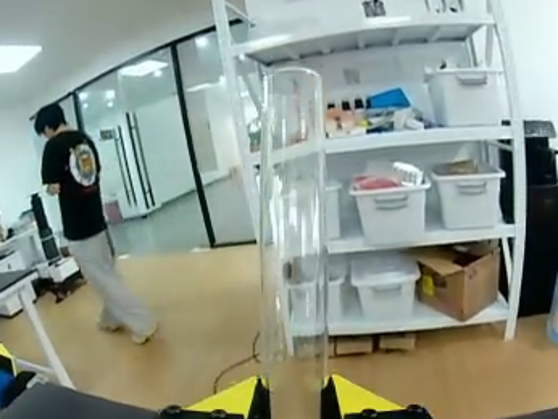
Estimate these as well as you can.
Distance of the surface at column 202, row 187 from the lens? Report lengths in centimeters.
358.5 centimeters
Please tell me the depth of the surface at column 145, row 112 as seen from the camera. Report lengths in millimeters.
3615 millimeters
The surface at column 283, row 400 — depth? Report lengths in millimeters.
87 millimeters
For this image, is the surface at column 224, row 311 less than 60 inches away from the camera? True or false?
false
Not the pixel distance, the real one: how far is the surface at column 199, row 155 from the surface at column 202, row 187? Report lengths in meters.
0.347 meters
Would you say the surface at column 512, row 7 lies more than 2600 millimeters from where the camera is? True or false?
false
